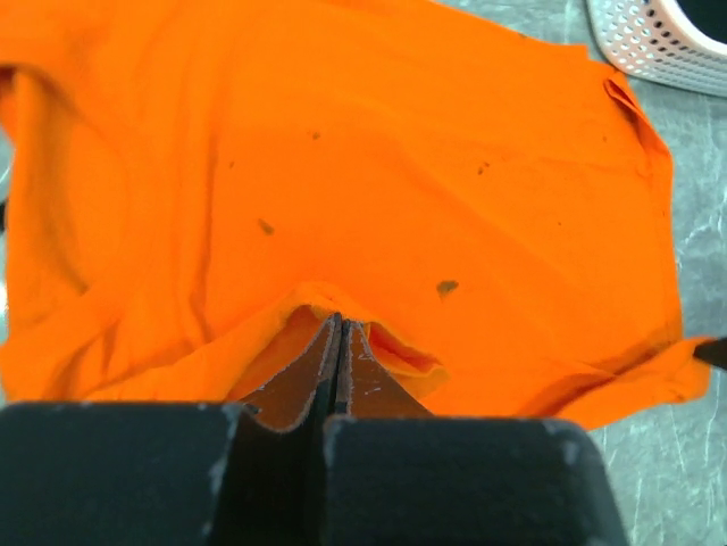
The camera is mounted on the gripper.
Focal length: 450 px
<question>How far is the spot at x=701, y=165 from where the picture was taken? Give it in cm.</question>
<answer>Approx. 50.2 centimeters.</answer>
<question>Tell me the distance from the viewpoint to the spot at x=526, y=39. Give it in cm.</question>
<answer>Approx. 42.0 centimeters.</answer>
<question>Is the spot at x=498, y=298 more remote from the camera than the spot at x=208, y=241?</question>
<answer>Yes.</answer>
<question>How far does the camera sit from the spot at x=210, y=55? Give it in cm.</question>
<answer>Approx. 30.4 centimeters.</answer>
<question>Find the depth of the spot at x=44, y=386. Give it in cm.</question>
<answer>Approx. 23.2 centimeters.</answer>
<question>Please report the distance between the lens and the spot at x=627, y=362. Give it in cm.</question>
<answer>Approx. 41.3 centimeters.</answer>
<question>How far is it from the spot at x=44, y=386 over to the spot at x=208, y=241? Give it in cm.</question>
<answer>Approx. 11.9 centimeters.</answer>
